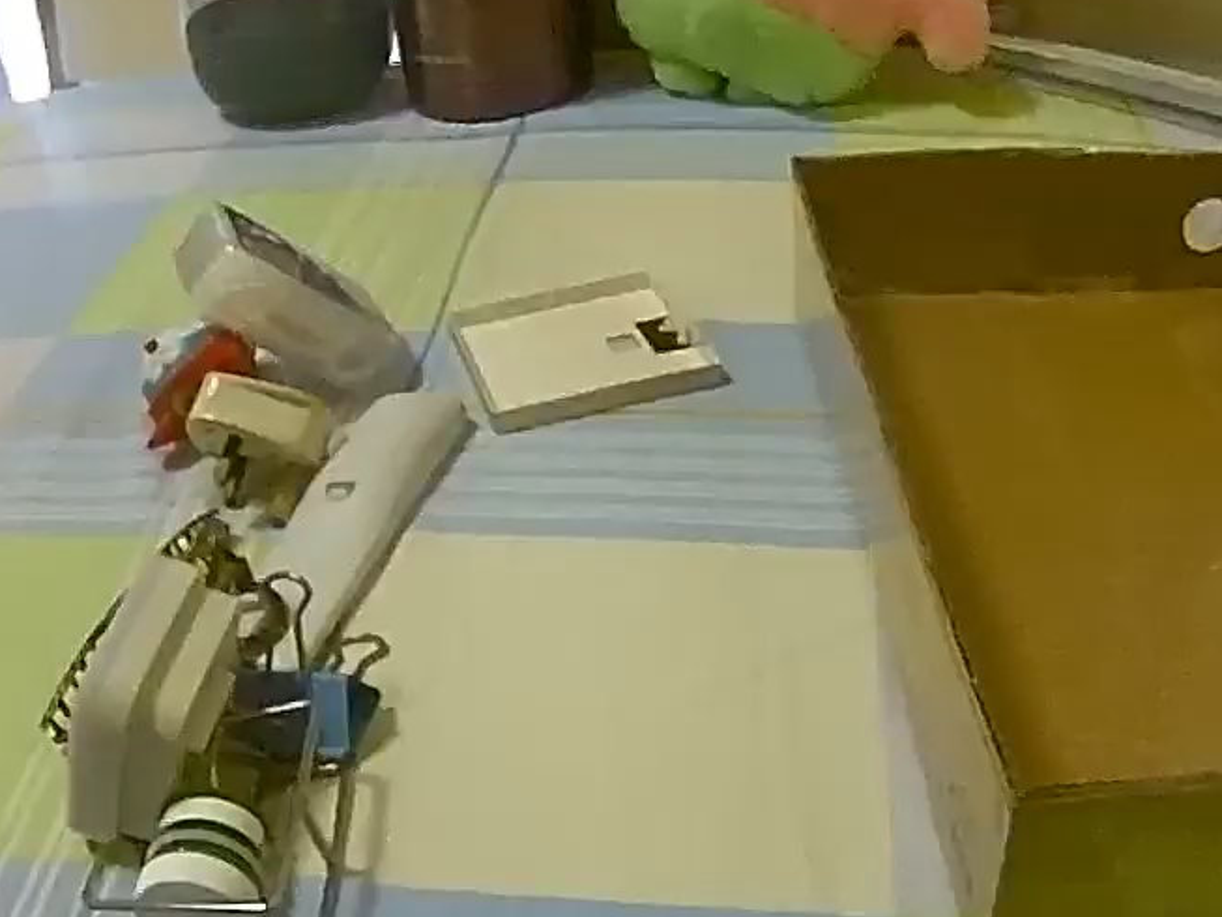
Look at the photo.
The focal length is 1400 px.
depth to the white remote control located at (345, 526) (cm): 43.9
